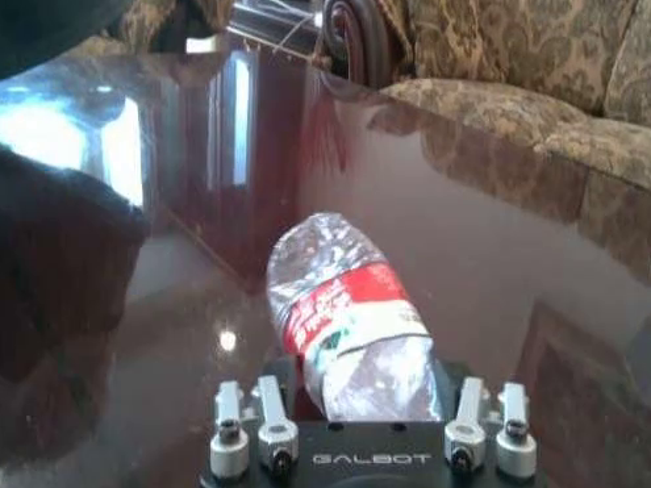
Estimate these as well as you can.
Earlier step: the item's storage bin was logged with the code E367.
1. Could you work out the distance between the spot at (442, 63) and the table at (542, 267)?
Roughly 115.4 cm
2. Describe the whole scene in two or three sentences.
A gripper marked GALBOT is at the bottom of the view, with a crumpled clear plastic bottle with a red and white label just in front of it. The bottle lies on a shiny dark reddish-brown surface that reflects bright light. Upholstered seating with a patterned fabric is in the background.
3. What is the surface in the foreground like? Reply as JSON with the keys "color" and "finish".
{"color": "dark reddish-brown", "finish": "glossy"}
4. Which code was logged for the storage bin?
The storage bin was logged with the code E367.
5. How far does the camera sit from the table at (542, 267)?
Roughly 40.4 cm
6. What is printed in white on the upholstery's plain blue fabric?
The upholstery isn't plain blue; it has a brownish and tan ornate pattern.
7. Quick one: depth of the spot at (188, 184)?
Roughly 44.2 cm
